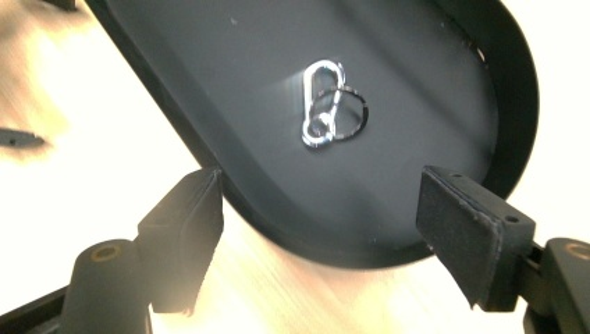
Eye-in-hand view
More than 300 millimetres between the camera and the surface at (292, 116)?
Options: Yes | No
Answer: No
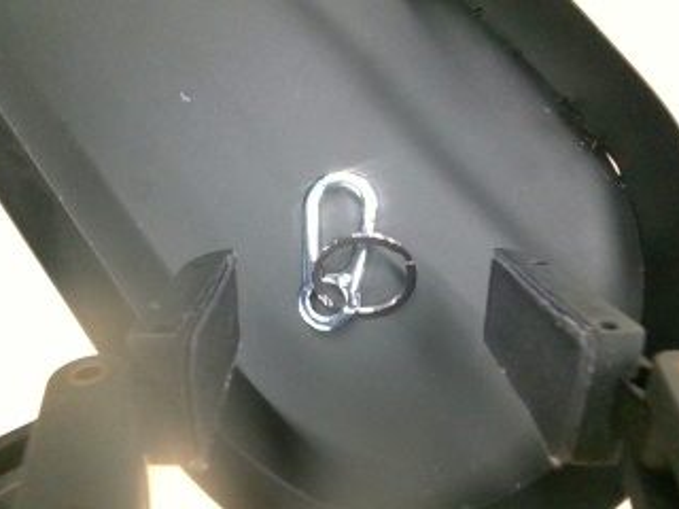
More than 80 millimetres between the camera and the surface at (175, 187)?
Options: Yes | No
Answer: Yes
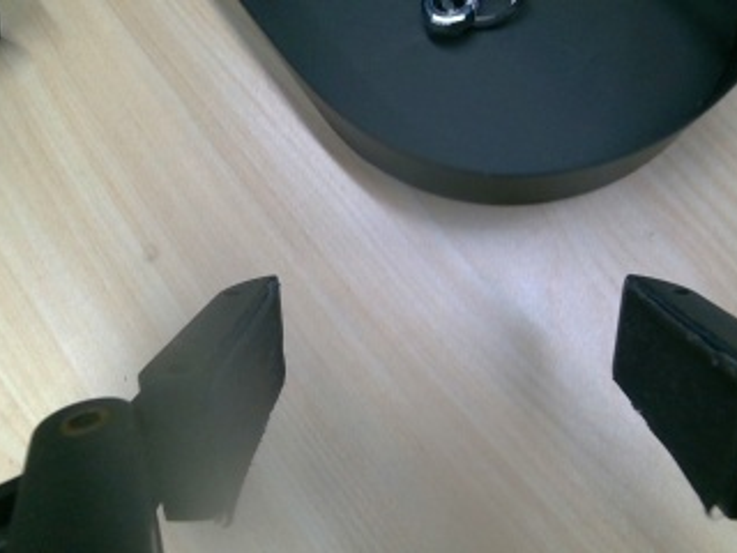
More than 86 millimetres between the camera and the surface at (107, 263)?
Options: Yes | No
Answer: Yes
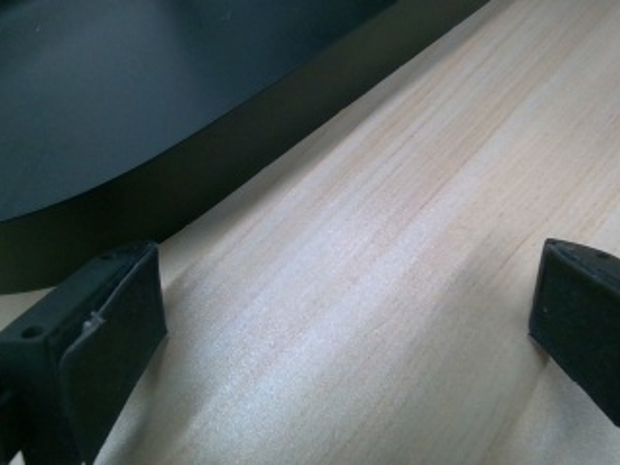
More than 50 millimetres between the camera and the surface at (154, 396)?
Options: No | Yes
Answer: Yes
